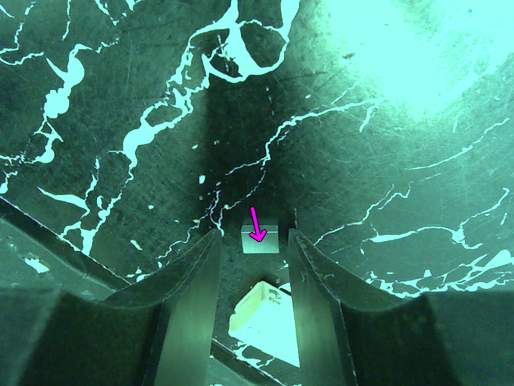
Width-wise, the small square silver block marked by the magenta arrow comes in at 0.7 inches.
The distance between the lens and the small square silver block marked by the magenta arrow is 5.8 inches.
